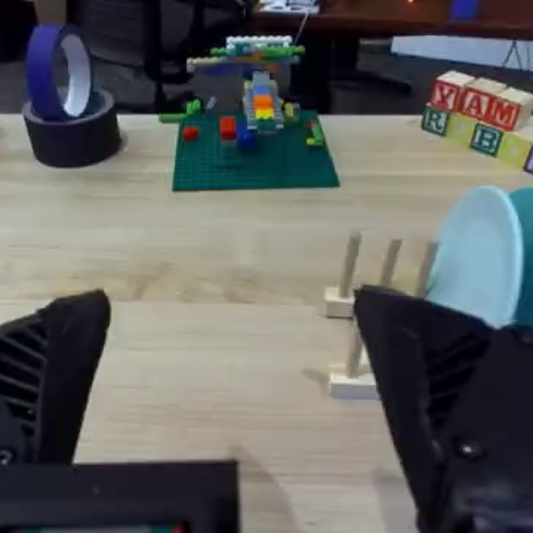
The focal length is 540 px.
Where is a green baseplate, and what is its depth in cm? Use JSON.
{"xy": [286, 163], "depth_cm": 54.8}
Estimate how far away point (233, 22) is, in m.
2.121
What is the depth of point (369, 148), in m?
0.575
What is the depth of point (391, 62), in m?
2.864
